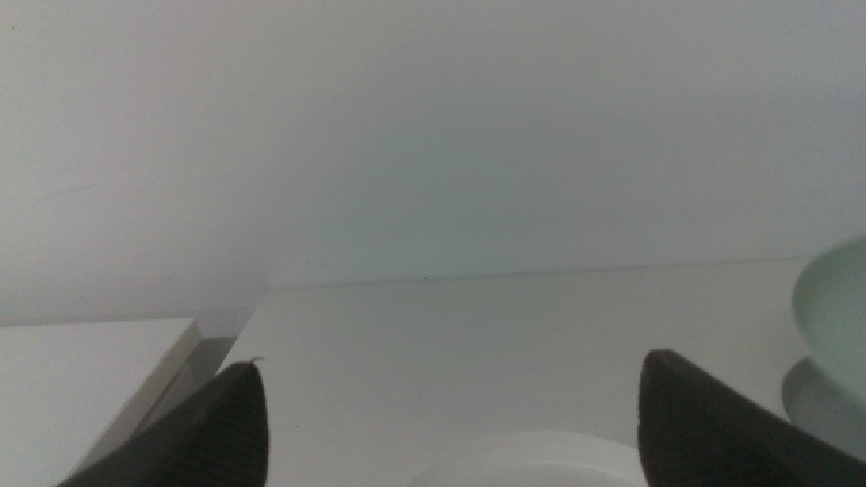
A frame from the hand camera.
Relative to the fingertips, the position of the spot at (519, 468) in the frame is lower.
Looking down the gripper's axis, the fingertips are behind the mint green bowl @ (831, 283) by 31 cm.
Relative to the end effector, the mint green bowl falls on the right.
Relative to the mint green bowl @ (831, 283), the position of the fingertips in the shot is lower.
